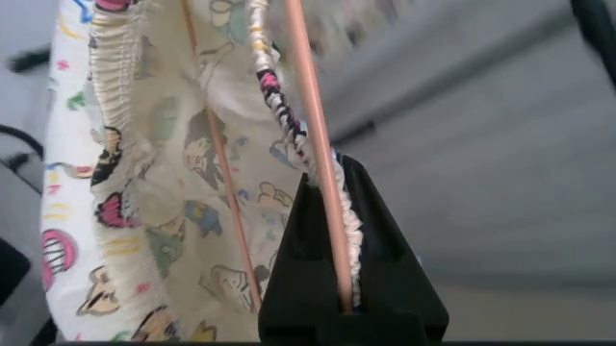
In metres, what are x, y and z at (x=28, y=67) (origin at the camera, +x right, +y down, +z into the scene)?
(-0.847, -0.320, 0.934)

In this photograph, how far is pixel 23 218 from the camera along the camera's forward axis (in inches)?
25.36

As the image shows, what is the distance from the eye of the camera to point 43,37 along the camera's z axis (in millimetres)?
993

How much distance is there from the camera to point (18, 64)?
0.92m

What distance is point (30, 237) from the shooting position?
2.094 ft

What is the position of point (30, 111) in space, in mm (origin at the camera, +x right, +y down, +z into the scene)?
(-824, -184, 915)

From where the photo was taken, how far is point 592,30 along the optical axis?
17.74 inches

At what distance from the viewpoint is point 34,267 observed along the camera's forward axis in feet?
2.06

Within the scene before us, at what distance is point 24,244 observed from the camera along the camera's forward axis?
2.066 feet

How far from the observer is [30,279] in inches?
24.42

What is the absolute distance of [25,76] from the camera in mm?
933
